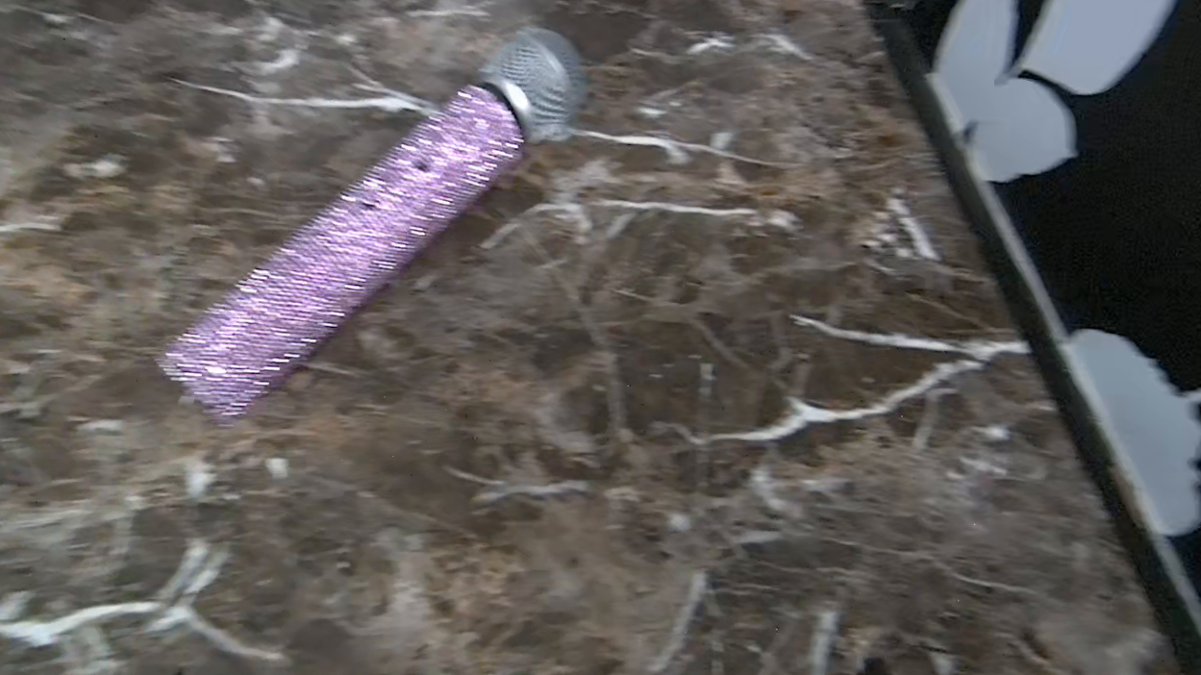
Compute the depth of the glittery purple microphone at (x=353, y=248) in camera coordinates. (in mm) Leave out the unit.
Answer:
267
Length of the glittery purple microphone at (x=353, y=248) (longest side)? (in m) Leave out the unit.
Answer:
0.225
